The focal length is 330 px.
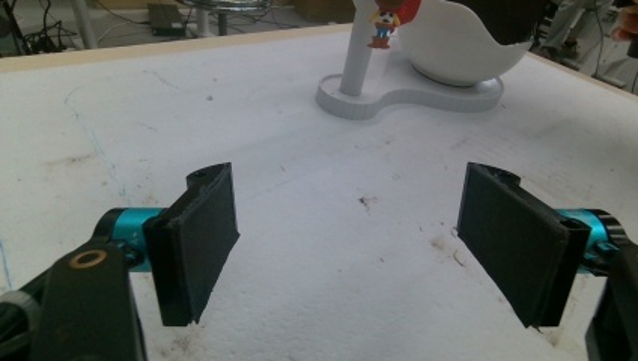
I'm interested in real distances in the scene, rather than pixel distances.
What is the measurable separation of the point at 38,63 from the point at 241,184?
219 mm

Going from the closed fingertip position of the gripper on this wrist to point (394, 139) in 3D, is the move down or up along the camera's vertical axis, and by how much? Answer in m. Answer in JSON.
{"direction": "up", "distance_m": 0.042}

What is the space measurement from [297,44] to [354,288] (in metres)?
0.32

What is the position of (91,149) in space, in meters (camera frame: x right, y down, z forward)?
(-0.145, -0.020, 0.206)

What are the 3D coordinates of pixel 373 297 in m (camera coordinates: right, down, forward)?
(0.027, 0.058, 0.163)

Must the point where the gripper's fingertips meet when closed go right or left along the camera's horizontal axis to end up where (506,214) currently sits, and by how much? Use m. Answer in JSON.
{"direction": "right", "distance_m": 0.039}

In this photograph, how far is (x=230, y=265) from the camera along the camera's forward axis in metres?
0.16

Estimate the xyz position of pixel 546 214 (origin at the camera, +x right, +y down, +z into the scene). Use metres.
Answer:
(0.052, 0.008, 0.074)

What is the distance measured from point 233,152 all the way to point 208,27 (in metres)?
1.93

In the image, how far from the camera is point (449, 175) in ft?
0.81

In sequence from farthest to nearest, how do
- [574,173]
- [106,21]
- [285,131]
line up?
[106,21] > [574,173] > [285,131]

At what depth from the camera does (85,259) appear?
2.42 inches

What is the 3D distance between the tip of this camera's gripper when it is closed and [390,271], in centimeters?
8.0

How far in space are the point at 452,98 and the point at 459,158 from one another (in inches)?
3.35

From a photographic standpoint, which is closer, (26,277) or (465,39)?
(26,277)

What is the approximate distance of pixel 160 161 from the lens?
0.683 feet

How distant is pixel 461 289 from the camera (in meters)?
0.17

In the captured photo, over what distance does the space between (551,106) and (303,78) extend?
299mm

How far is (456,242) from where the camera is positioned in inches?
7.82

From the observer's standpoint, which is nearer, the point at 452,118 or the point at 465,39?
the point at 465,39

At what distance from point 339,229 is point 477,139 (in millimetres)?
183

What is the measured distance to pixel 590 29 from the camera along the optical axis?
8.355 feet

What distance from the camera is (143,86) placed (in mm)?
270

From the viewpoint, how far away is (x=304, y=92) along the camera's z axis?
0.31m

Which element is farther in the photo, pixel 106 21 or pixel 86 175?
pixel 106 21

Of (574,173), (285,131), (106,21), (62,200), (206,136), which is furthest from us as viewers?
(106,21)

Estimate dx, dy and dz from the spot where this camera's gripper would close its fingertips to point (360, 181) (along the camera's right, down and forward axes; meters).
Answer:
(0.019, -0.007, 0.113)
